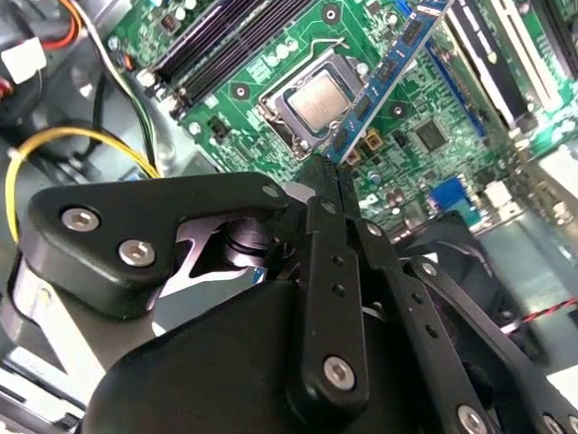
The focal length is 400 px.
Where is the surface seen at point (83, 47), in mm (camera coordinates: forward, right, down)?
(262, -138, -115)

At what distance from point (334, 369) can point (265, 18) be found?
0.732ft

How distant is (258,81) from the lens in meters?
0.257

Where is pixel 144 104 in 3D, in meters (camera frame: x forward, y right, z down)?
(0.277, -0.102, -0.079)

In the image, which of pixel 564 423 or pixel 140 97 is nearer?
pixel 564 423

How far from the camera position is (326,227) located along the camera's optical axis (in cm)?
11.2

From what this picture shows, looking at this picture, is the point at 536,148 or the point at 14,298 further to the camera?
the point at 536,148

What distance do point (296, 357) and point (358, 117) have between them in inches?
5.20

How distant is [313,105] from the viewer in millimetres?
257

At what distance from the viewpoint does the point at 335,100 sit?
0.835 ft

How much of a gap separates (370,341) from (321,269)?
1.9cm

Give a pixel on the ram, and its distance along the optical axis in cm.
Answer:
(391,71), 17.1 cm

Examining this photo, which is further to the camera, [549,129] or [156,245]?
[549,129]

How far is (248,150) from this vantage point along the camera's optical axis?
11.19 inches

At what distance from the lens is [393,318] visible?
0.091 meters

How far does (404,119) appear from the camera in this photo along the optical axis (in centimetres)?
26.4

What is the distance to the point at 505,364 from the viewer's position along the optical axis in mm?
93
